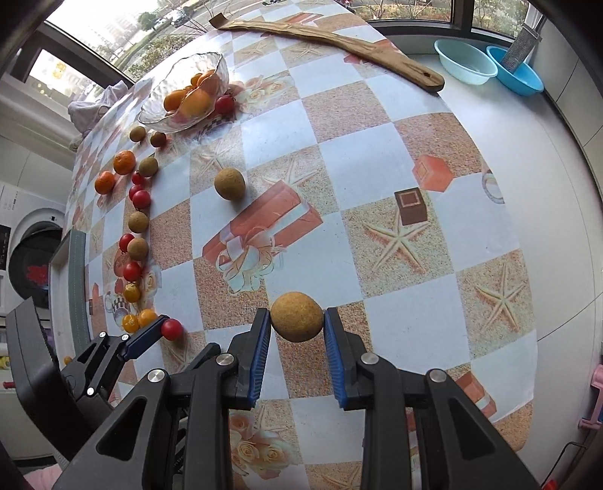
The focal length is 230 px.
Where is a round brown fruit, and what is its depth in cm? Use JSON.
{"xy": [298, 319], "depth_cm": 11.0}
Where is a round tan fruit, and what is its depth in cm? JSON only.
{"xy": [139, 220], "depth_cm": 20.8}
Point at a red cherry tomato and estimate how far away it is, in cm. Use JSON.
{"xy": [172, 329], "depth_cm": 17.6}
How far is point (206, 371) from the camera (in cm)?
6.9
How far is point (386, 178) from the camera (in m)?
0.15
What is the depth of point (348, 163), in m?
0.16
